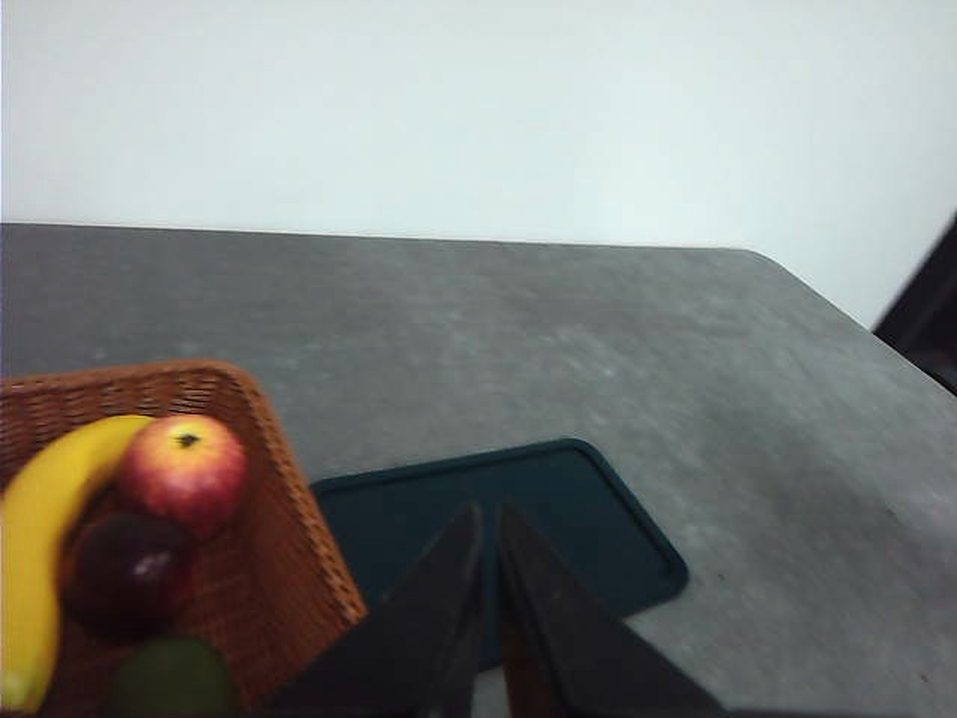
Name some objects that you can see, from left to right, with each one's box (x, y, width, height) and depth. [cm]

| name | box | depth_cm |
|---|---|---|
| brown wicker basket | [0, 360, 365, 357] | 39.4 |
| yellow banana | [0, 414, 153, 298] | 36.6 |
| dark purple fruit | [61, 513, 135, 127] | 33.6 |
| green avocado | [105, 636, 136, 82] | 29.7 |
| red apple | [117, 414, 130, 127] | 38.2 |
| dark green tray | [313, 438, 375, 229] | 48.7 |

